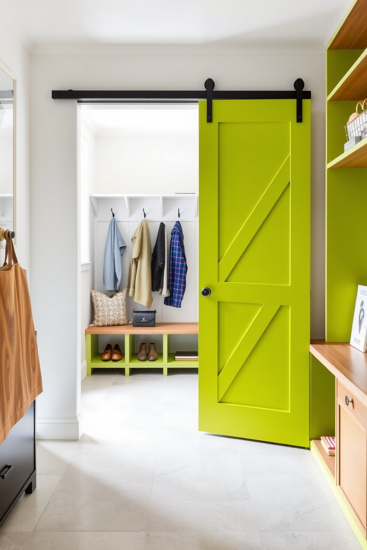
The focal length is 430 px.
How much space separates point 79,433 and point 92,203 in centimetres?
255

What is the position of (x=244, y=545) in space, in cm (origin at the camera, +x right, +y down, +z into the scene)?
(25, 111, 176)

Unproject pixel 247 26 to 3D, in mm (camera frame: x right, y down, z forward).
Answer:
(374, -1449, 2525)

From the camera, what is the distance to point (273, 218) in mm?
2710

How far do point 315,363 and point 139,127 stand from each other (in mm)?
3226

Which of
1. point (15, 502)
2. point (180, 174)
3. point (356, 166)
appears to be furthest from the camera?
point (180, 174)

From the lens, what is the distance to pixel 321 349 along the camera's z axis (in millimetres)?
2437

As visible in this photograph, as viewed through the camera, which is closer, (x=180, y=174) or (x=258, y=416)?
(x=258, y=416)

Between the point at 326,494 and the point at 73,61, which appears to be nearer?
the point at 326,494

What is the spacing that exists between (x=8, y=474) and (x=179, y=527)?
0.78 metres

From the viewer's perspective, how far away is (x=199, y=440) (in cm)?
281

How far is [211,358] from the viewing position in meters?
2.79

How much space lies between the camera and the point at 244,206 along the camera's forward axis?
8.97ft

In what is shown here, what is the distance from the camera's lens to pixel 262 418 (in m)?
2.74

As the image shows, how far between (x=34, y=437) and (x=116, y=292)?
8.47ft

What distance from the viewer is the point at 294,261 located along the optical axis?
268 cm

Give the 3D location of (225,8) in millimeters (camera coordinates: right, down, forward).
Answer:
(229, -1441, 2335)

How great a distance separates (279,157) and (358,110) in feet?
1.67

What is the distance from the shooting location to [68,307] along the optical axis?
2.82 meters

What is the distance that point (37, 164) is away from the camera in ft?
9.16

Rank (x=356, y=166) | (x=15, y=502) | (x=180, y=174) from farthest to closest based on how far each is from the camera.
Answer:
1. (x=180, y=174)
2. (x=356, y=166)
3. (x=15, y=502)

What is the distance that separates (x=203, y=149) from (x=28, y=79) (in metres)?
1.19

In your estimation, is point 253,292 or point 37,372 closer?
point 37,372
